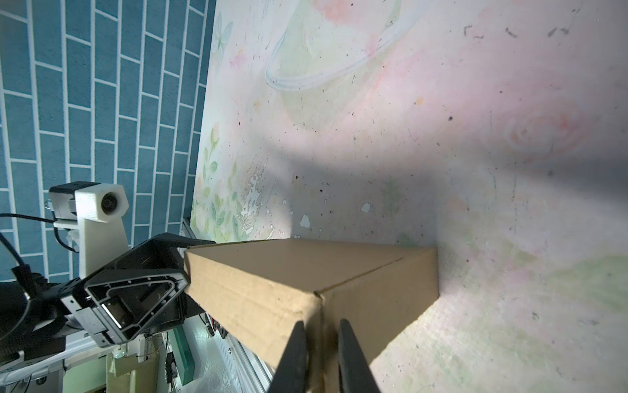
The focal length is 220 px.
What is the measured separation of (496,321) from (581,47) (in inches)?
6.86

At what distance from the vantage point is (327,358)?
8.5 centimetres

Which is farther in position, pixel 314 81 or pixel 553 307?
pixel 314 81

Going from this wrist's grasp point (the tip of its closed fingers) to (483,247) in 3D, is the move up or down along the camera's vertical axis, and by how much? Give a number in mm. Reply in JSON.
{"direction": "up", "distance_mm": 21}

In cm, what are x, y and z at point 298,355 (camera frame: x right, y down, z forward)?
(-0.7, 4.7, 7.4)

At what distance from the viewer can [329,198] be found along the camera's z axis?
276mm

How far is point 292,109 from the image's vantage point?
329 millimetres

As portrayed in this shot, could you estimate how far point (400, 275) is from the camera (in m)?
0.134

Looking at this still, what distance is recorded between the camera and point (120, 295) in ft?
0.624

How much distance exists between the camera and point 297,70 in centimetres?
32.2

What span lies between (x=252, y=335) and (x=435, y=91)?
22.2 centimetres

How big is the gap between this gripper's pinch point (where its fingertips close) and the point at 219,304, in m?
0.091

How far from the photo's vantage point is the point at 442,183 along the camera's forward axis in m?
0.188

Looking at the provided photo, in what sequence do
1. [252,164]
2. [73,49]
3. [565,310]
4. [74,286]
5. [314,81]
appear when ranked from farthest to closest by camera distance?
1. [73,49]
2. [252,164]
3. [314,81]
4. [74,286]
5. [565,310]

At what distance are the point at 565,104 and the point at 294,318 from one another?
200 mm

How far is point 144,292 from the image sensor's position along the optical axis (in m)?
0.204

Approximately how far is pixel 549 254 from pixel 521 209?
3.0 cm

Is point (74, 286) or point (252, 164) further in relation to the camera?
point (252, 164)

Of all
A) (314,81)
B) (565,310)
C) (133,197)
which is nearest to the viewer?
(565,310)

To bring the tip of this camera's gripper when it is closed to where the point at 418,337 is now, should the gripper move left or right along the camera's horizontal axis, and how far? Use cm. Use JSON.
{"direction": "right", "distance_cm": 9.0}

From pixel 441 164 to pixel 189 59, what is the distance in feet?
2.256

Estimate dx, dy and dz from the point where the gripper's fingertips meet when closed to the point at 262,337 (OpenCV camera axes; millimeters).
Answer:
(-28, 12, 18)

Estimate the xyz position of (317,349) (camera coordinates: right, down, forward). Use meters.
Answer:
(-0.001, 0.051, 0.084)

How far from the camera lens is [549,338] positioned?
14.3 centimetres

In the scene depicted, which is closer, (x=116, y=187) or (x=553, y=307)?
(x=553, y=307)

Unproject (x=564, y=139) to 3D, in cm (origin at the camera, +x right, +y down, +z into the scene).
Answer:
(15.4, -4.0, 13.9)

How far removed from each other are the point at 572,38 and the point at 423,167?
0.362ft
